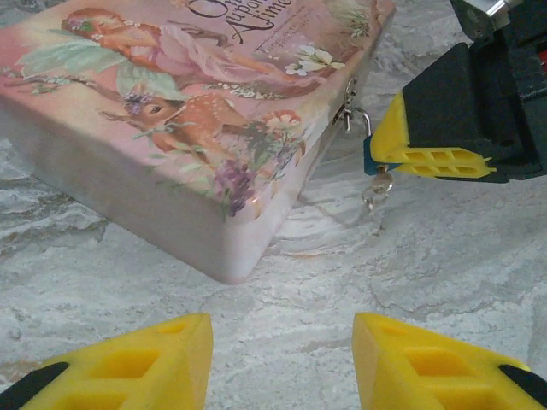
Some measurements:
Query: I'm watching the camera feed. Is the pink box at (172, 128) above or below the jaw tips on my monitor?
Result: Above.
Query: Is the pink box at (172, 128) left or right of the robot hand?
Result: Left.
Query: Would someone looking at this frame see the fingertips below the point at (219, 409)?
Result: No.
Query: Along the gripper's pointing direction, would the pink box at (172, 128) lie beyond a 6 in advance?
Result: No.
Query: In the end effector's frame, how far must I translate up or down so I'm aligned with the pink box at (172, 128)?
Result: 1.5 in up.
